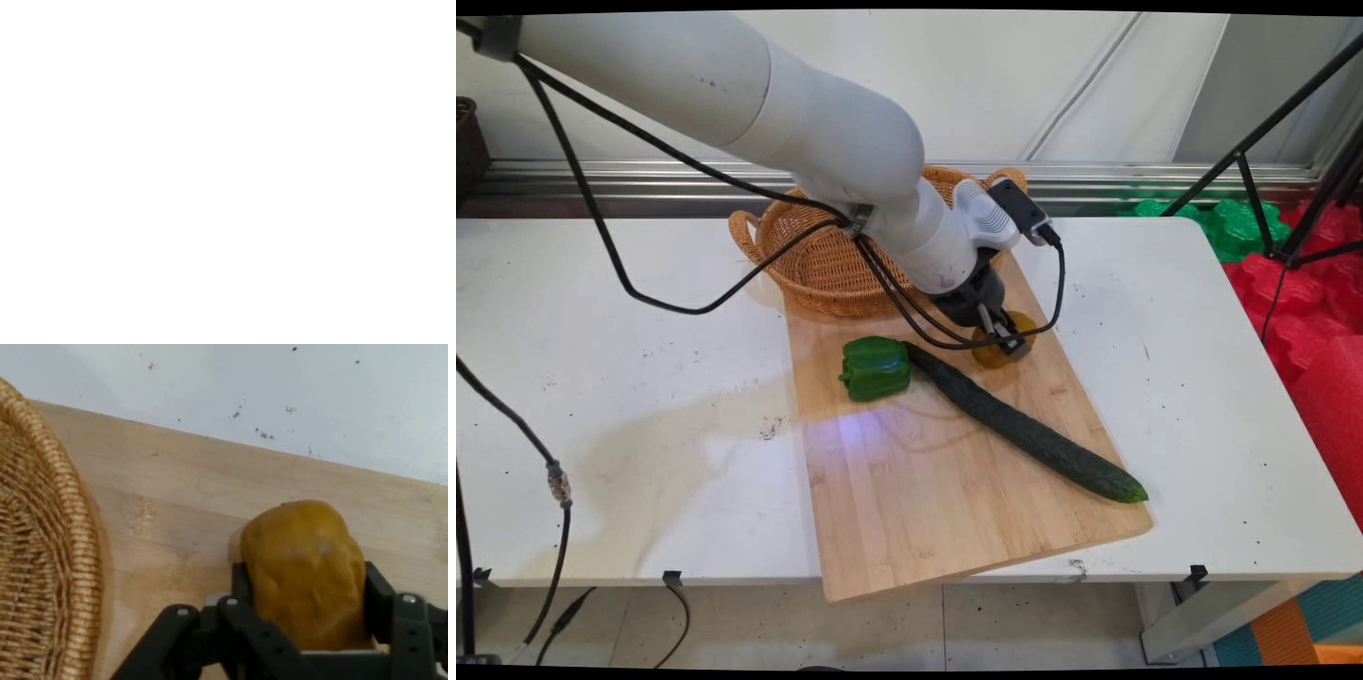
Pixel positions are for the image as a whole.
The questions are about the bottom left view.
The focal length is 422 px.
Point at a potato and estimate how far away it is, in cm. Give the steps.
Location: (303, 567)
Opposite edges: (251, 584), (366, 570)
Apparent span = sqrt((366 - 251)^2 + (584 - 570)^2) = 116 px
Actual span ≈ 4.4 cm
Depth = focal length * actual span / apparent span = 422 * 4.4 / 116 = 16.0 cm
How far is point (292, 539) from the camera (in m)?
0.167
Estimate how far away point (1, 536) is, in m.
0.244
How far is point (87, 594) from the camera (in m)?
0.158
